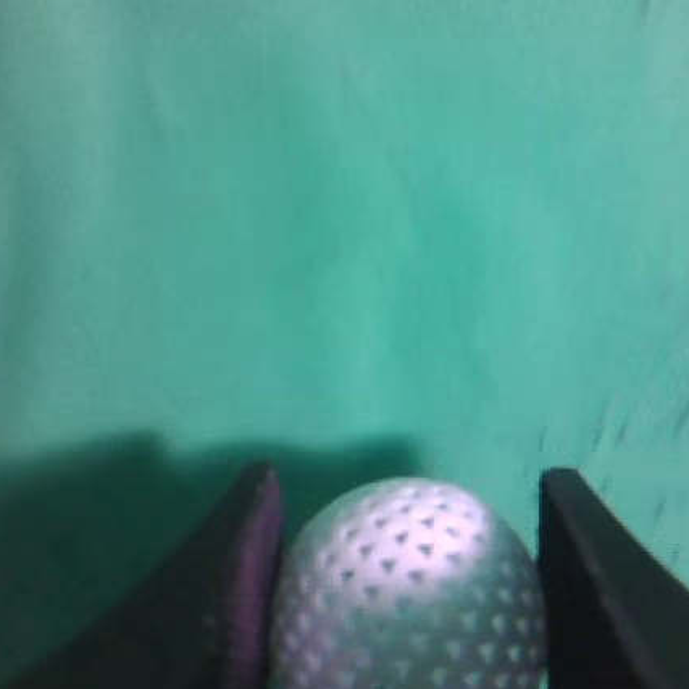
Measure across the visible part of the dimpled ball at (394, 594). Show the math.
Physical span ~ 3.5 cm
Endpoints: (276, 594), (541, 594)
Apparent span = 541 - 276 = 265 px
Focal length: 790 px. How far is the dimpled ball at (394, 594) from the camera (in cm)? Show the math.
Depth = focal length * physical span / apparent span = 790 * 3.5 / 265 = 10.4 cm
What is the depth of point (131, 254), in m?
0.17
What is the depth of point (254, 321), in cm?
17.6
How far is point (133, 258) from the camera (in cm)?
17.5
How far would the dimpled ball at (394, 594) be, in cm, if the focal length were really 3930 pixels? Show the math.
Depth = focal length * physical span / apparent span = 3930 * 3.5 / 265 = 51.9 cm
